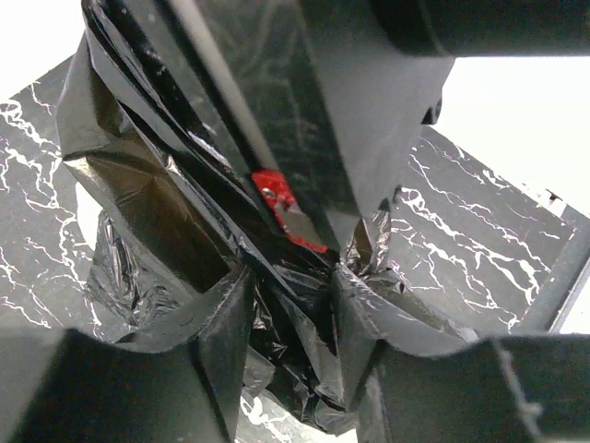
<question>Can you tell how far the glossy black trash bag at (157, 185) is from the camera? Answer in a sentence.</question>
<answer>It's about 137 millimetres away.</answer>
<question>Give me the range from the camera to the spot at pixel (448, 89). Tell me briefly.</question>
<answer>Close to 527 millimetres.</answer>
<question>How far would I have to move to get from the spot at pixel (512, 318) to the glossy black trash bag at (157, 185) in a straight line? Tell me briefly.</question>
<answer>Roughly 454 millimetres.</answer>
